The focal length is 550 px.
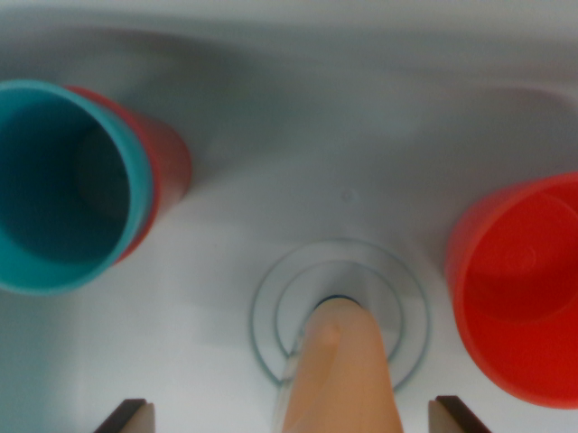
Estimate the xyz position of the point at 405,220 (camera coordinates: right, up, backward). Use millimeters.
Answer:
(36, 1, -176)

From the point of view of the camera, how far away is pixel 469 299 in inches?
6.78

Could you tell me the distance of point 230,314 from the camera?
0.183m

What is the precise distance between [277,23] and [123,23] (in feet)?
0.141

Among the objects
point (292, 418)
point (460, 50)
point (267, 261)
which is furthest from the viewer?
point (267, 261)

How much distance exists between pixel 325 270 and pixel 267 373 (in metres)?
0.041

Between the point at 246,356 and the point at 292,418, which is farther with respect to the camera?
the point at 246,356

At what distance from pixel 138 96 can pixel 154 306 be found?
0.068 meters

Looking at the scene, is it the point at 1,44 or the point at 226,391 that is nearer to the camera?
the point at 1,44

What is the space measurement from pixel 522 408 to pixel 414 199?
0.080m

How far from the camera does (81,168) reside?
161 millimetres

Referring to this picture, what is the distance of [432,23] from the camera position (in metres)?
0.156

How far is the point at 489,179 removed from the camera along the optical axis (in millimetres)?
172

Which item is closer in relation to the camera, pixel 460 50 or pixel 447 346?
pixel 460 50

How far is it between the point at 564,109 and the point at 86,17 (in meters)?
0.139

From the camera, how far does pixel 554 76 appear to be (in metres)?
0.159

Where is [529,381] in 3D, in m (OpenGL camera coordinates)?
(0.061, -0.041, -0.143)

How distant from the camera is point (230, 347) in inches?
7.31

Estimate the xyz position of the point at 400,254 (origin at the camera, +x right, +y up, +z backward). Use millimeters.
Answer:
(35, -11, -178)

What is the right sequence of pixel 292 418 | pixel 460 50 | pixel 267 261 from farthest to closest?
pixel 267 261 → pixel 460 50 → pixel 292 418

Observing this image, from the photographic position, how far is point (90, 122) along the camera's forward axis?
0.149 metres

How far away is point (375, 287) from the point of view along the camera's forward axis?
181mm

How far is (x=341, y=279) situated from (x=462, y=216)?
4.3cm
